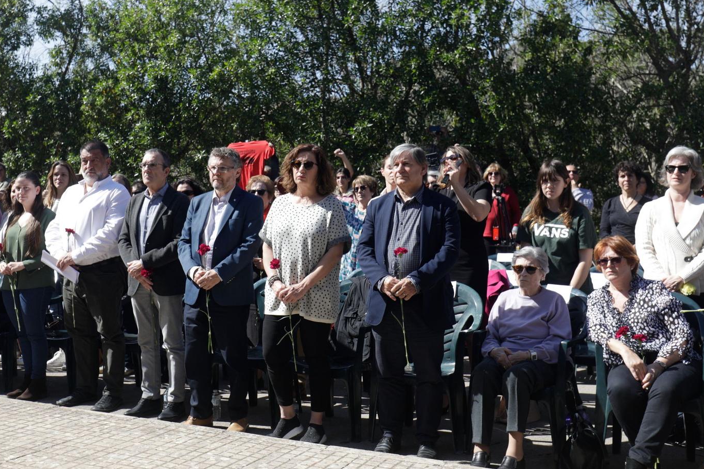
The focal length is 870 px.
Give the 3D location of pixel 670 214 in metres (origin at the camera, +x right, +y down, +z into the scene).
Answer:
(2.26, -0.14, 6.34)

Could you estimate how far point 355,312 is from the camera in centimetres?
656

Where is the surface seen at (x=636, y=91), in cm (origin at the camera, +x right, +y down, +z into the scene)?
(495, -250, 1544)

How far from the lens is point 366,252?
19.9ft

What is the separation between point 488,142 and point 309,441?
31.8 ft

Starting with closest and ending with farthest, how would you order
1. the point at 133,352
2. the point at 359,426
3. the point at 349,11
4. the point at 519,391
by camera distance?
the point at 519,391 → the point at 359,426 → the point at 133,352 → the point at 349,11

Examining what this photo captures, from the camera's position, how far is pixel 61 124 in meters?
19.9

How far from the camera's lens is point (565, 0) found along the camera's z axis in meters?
14.8

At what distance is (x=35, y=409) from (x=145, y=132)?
10.6 meters

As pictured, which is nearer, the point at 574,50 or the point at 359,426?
the point at 359,426

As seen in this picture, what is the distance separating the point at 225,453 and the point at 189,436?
20.8 inches

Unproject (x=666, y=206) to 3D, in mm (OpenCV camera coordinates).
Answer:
(2243, -204, 6380)

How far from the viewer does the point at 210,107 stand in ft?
54.3

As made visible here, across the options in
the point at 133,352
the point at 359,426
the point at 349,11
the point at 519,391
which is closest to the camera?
the point at 519,391

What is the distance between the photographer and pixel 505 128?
1459 cm

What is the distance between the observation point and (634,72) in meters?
16.3

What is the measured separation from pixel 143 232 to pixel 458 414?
2.78 metres

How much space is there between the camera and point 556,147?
14.9m

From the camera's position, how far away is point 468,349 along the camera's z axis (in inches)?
272

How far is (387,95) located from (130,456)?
10.8 meters

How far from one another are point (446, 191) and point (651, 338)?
241 cm

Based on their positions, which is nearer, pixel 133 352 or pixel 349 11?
pixel 133 352
